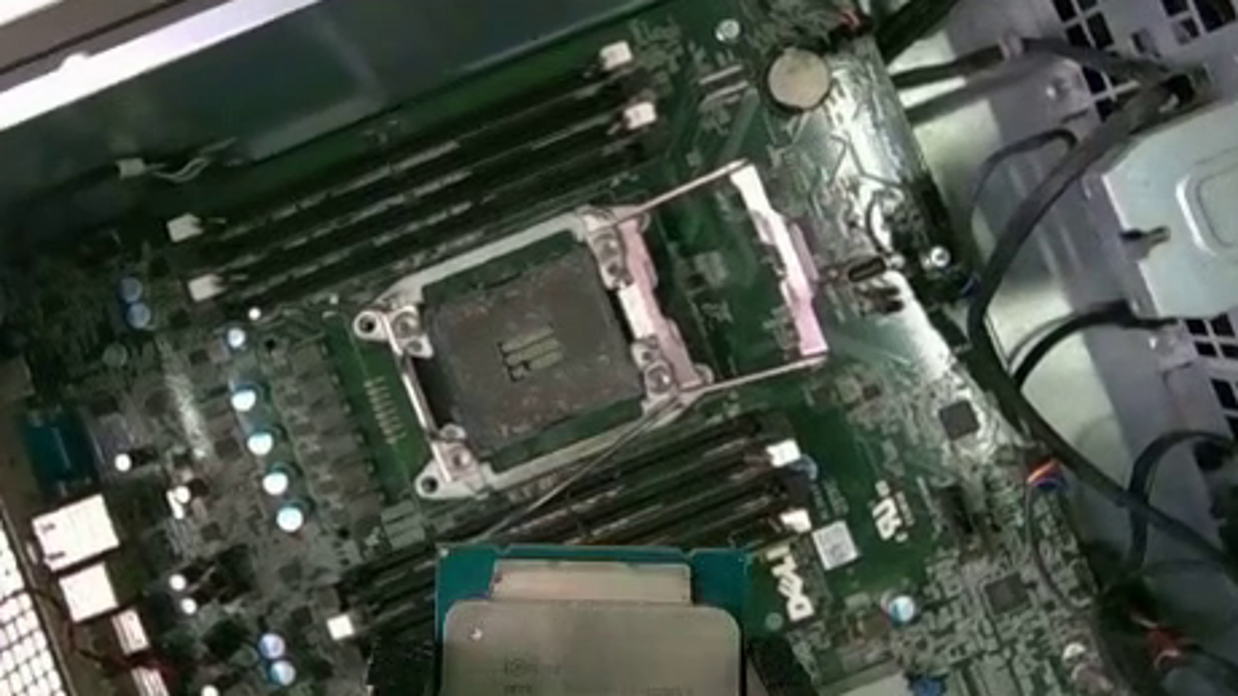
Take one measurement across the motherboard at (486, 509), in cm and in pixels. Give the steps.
Real span ≈ 29.3 cm
Opposite edges: (81, 634), (959, 364)
Span in pixels = sqrt((959 - 81)^2 + (634 - 364)^2) = 919 px
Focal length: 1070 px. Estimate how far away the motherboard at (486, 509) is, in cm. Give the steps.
Distance from the camera = focal length * real span / span in pixels = 1070 * 29.3 / 919 = 34.1 cm
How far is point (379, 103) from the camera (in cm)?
34.9
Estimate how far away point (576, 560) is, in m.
0.161
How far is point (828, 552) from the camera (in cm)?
34.6
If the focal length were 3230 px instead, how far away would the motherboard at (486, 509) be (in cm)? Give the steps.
Distance from the camera = focal length * real span / span in pixels = 3230 * 29.3 / 919 = 103.0 cm
